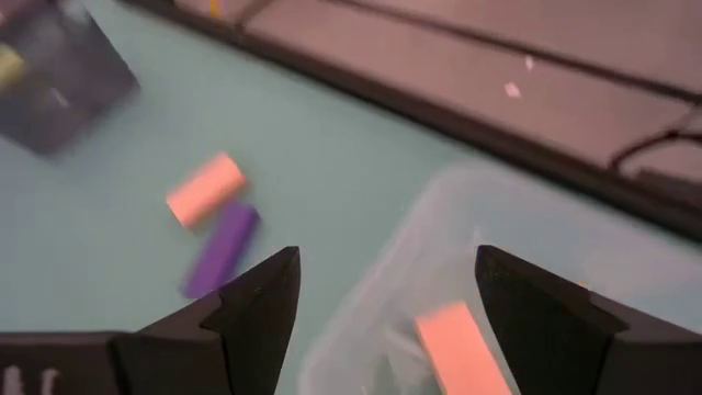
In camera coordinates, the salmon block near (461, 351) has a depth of 0.18 m.
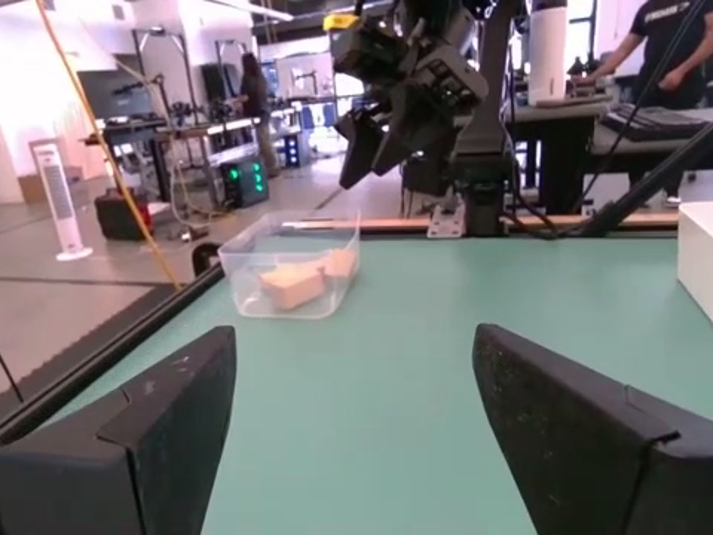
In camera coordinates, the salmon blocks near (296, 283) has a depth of 0.53 m.
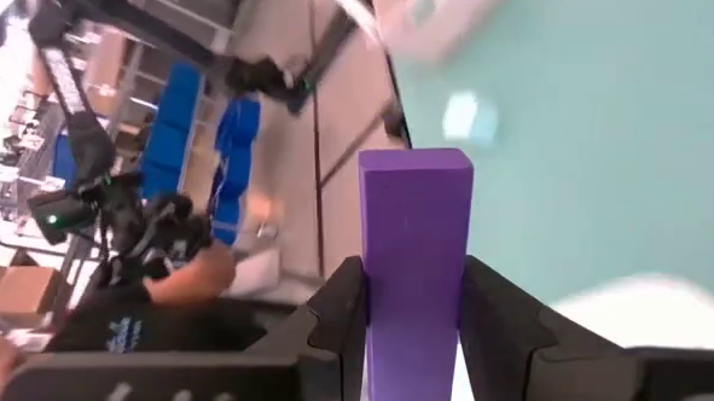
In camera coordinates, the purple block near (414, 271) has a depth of 0.09 m.
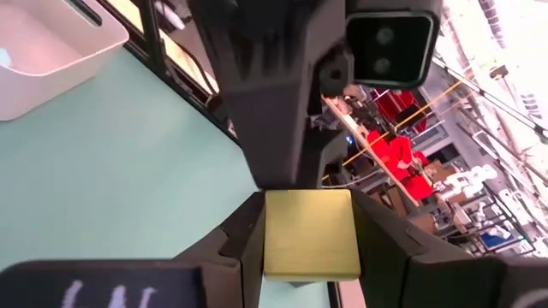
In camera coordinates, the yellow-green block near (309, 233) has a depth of 0.08 m.
